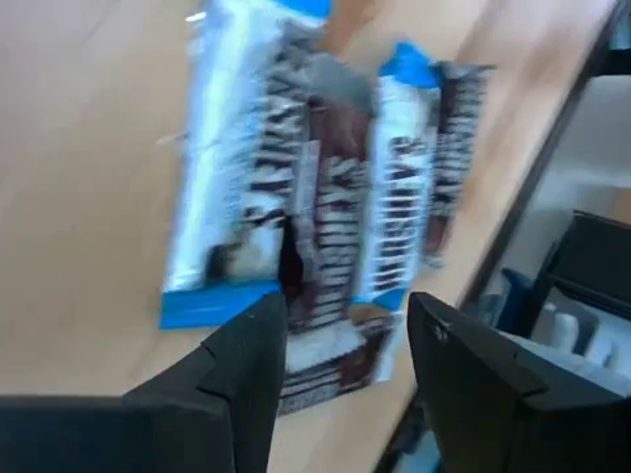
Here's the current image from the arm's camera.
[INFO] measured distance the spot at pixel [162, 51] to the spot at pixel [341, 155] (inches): 2.2
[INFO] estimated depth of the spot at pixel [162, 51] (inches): 3.7
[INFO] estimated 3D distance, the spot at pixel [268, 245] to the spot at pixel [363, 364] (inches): 2.7
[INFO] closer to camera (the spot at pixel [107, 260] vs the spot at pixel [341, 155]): spot at pixel [107, 260]
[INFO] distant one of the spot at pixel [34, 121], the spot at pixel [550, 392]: spot at pixel [34, 121]
